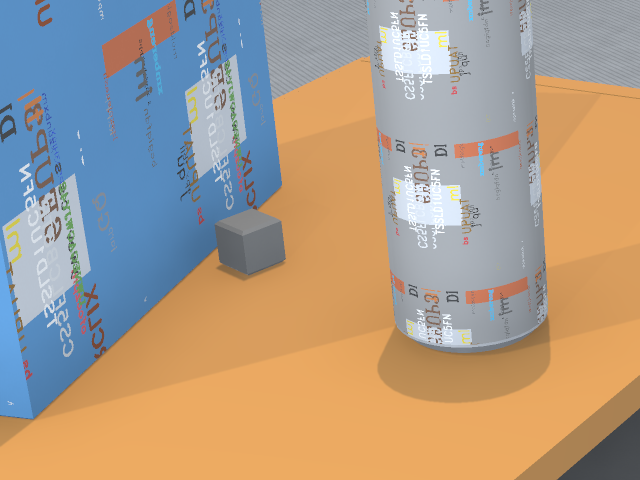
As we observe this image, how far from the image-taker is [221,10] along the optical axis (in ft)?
2.28

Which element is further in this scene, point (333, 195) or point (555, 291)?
point (333, 195)

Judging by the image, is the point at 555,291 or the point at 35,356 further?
the point at 555,291

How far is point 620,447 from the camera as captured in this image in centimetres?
76.7

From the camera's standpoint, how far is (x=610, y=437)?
2.544 ft

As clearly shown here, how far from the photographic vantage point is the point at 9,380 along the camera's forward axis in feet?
1.91

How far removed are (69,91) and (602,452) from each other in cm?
30.2

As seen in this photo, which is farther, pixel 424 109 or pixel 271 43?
pixel 271 43

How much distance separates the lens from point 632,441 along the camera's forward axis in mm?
770

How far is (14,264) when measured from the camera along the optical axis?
1.864 ft

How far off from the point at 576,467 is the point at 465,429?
0.715 feet

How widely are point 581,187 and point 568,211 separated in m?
0.03

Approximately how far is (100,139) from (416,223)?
4.55 inches

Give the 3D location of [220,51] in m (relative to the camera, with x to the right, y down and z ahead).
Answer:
(-0.039, -0.074, 0.696)

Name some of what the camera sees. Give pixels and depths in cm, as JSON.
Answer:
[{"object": "block", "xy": [250, 241], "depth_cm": 67.1}]

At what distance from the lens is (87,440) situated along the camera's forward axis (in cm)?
56.8

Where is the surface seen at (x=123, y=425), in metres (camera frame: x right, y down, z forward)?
(-0.063, 0.060, 0.575)

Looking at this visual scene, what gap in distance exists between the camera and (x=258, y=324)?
0.64 m
